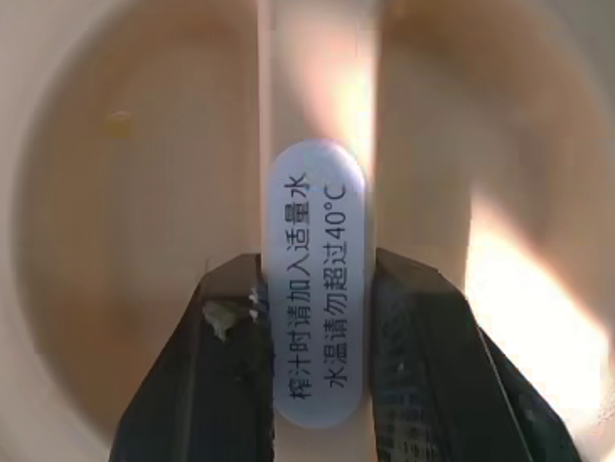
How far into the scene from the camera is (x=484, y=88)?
111 millimetres

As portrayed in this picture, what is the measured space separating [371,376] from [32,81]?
0.214 ft

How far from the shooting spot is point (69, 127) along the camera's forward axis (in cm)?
10.1

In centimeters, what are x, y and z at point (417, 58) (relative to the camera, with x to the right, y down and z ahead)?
(1.8, -2.8, 11.0)

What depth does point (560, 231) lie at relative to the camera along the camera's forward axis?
109 mm

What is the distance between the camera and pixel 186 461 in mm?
61

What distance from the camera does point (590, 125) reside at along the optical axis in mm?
103

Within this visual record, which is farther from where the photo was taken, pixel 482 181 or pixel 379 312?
pixel 482 181

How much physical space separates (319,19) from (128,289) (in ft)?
0.177

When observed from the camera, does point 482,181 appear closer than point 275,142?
No

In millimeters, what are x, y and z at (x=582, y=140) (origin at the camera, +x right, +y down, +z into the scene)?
(41, -14, 104)

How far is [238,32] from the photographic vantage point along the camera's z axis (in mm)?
102

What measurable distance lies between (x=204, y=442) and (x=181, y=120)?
0.203 ft

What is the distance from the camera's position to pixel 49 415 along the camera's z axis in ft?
0.322

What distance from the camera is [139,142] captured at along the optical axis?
11.0cm

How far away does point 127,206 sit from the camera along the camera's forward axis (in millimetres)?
110

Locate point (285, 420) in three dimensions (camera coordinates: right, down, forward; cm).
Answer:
(-0.3, 2.6, 9.2)

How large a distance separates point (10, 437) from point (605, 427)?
9.1 cm

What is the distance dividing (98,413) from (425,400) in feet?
0.179
